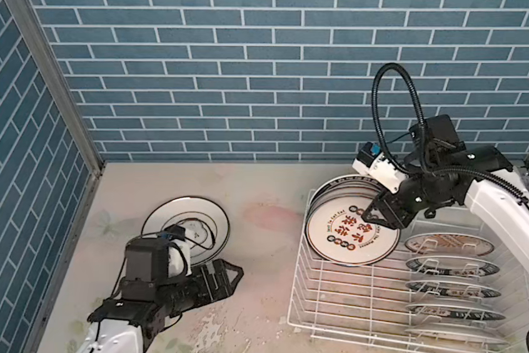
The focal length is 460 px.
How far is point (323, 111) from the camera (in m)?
1.143
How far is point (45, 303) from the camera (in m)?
1.022
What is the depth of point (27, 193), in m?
0.955
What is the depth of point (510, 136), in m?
1.217
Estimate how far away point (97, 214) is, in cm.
112.9
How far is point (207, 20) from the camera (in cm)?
95.7
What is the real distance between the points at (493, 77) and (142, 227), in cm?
88.1
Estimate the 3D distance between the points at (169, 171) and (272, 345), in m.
0.561
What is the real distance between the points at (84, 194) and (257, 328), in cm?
62.8
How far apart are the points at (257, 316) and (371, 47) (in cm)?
62.6
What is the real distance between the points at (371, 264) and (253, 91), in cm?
49.0
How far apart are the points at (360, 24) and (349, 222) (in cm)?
41.6
